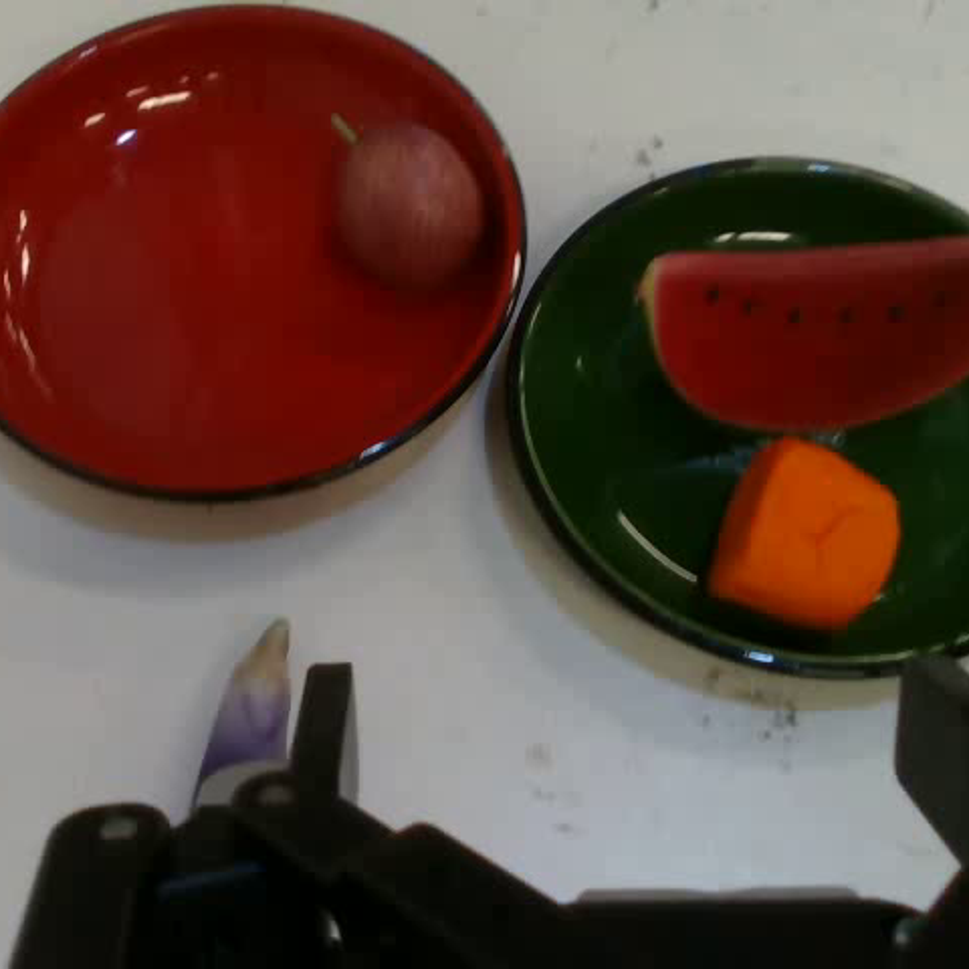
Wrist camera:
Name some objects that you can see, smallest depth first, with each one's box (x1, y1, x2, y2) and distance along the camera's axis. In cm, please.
orange carrot piece: [709, 438, 900, 630], 42.0 cm
purple round fruit: [337, 123, 484, 289], 48.3 cm

